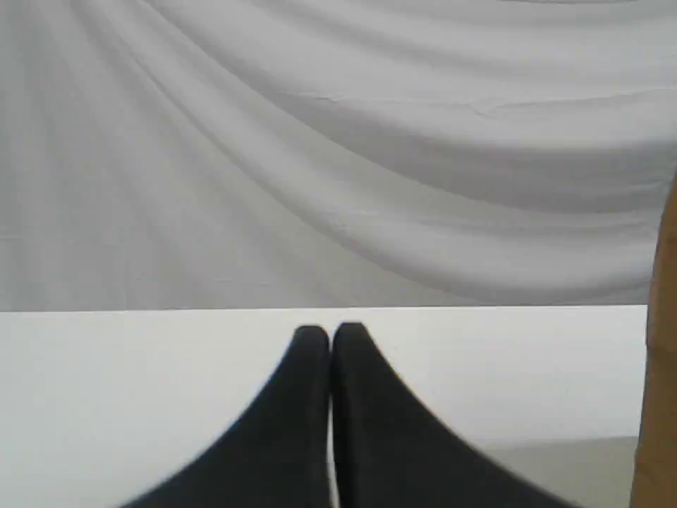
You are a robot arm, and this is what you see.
The point at (187, 47) and the point at (207, 235): distance?
1. 19.3 centimeters
2. 34.4 centimeters
3. 108.8 centimeters
4. 61.2 centimeters
2

The point at (206, 238) and the point at (145, 382): distance?
1. 210.8 centimeters
2. 115.7 centimeters
3. 63.5 centimeters
4. 34.8 centimeters
3

The point at (440, 372) and the point at (502, 272): distance?
1. 71.6 centimeters
2. 136.3 centimeters
1

the depth at the point at (440, 372)?
1. 30.8 centimeters
2. 59.4 centimeters
2

Depth-wise, which is further back, the point at (187, 47) or the point at (502, 272)?
1. the point at (502, 272)
2. the point at (187, 47)
1

What depth would a depth sensor at the camera report for the point at (145, 382)?
1. 16.5 centimeters
2. 58.8 centimeters
3. 8.8 centimeters
4. 31.2 centimeters
2

Quick sanity check: the point at (472, 166) more than 80 centimeters out from the camera?
1. Yes
2. No
1

